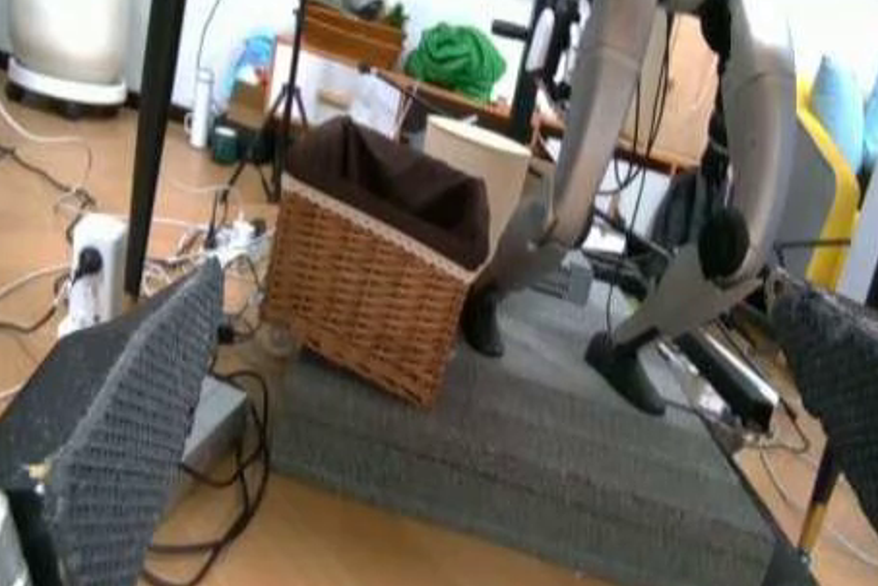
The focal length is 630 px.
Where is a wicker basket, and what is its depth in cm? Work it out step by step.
Position in the image: (369, 297)
Edges: (274, 249), (453, 341)
Span in the image = √((453 - 274)² + (341 - 249)²) = 201 px
Physical span ≈ 28.6 cm
Depth = focal length × physical span / span in the image = 630 × 28.6 / 201 = 89.6 cm
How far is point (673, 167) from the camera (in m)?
2.30
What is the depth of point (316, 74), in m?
2.19
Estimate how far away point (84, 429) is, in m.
0.08
